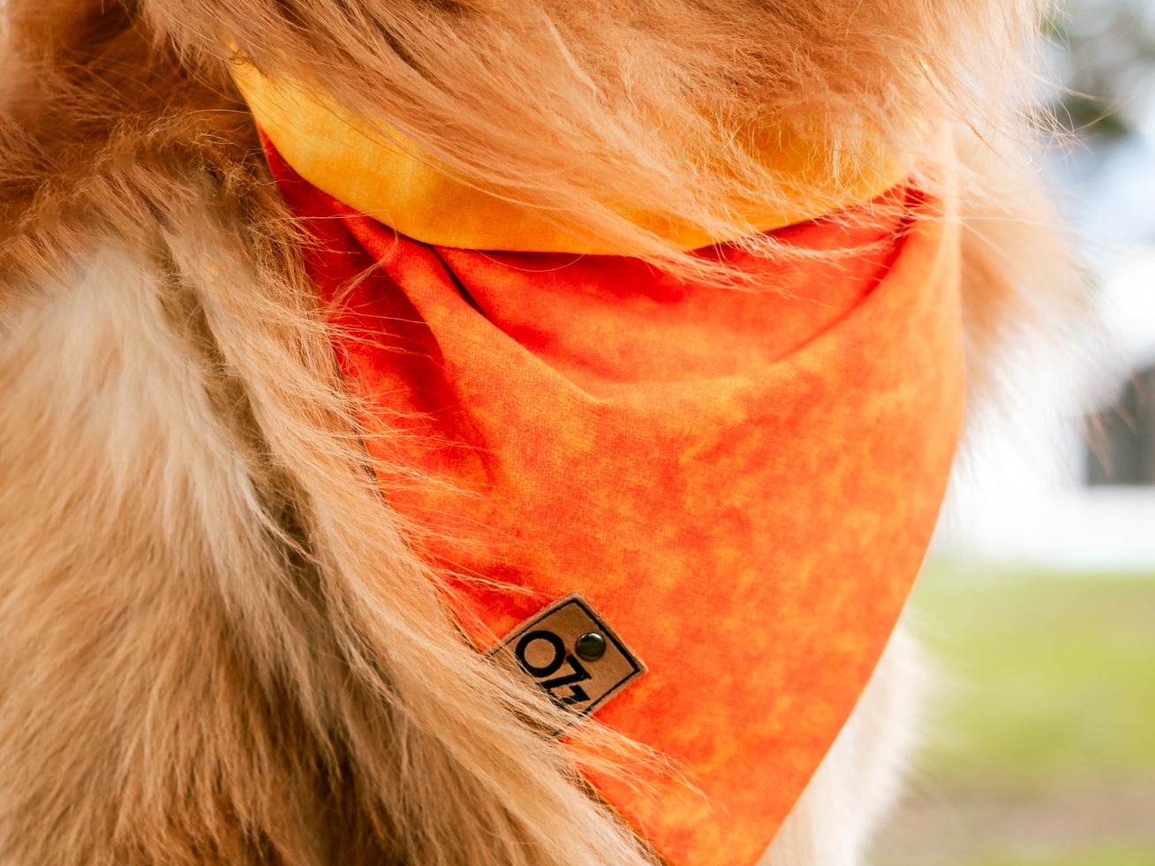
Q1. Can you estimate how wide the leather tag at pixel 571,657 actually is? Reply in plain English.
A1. Side to side, the width of the leather tag at pixel 571,657 is about 2.7 cm.

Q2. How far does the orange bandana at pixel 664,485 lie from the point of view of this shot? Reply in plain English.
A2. The orange bandana at pixel 664,485 lies at roughly 63.1 cm from the camera.

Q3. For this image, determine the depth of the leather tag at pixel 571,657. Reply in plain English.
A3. Along the camera's viewing axis, the leather tag at pixel 571,657 is 62.2 cm out.

